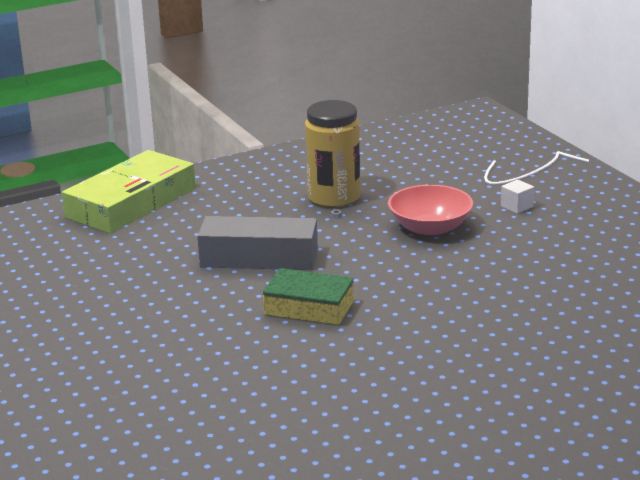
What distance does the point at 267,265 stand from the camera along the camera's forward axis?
184.5 cm

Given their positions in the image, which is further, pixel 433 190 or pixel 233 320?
pixel 433 190

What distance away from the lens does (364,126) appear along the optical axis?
88.97 inches

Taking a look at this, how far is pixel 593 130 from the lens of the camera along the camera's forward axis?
2.271m

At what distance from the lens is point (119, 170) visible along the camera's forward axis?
203.9 centimetres

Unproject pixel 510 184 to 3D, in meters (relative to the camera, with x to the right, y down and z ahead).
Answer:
(0.261, -0.076, 1.979)

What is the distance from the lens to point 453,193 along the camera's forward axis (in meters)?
1.961

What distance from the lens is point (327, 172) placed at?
197.3cm

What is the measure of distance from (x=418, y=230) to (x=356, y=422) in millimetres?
427

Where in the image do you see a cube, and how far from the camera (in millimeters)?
[517,196], 1957 millimeters

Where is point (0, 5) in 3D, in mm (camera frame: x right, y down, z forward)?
(-819, -601, 3709)

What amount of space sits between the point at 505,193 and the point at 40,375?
27.42 inches

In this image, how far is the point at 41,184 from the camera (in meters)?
3.379

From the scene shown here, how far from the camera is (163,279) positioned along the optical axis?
1.831 m

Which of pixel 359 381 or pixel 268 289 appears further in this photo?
pixel 268 289

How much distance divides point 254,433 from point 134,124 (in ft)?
6.428

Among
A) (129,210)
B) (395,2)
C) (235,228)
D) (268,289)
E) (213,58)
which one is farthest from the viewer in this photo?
(395,2)

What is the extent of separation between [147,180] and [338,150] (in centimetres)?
27.1
